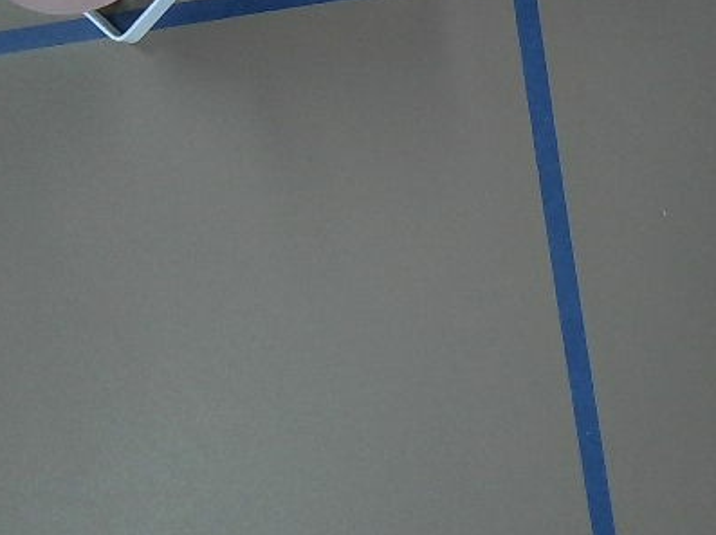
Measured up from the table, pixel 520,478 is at 0.0cm.
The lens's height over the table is 35.8cm.
